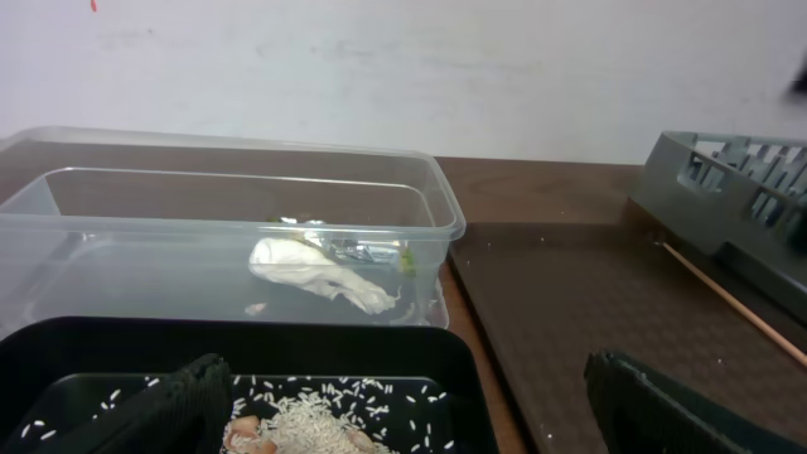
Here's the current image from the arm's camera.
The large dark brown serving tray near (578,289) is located 34.5 cm from the end effector's fingertips.
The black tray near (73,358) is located 25.7 cm from the end effector's fingertips.
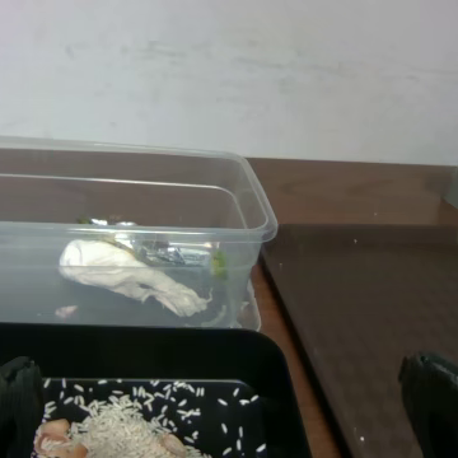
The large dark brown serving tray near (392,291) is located 34.5 cm from the end effector's fingertips.
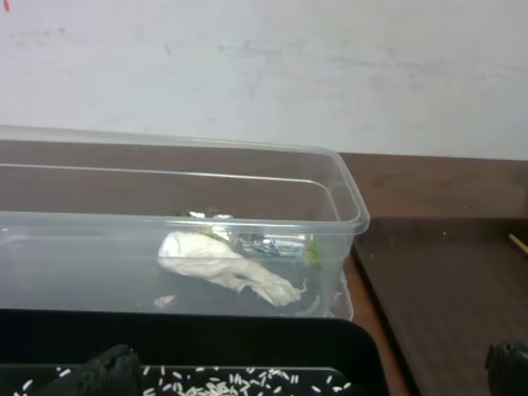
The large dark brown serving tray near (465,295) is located 31.9 cm from the end effector's fingertips.
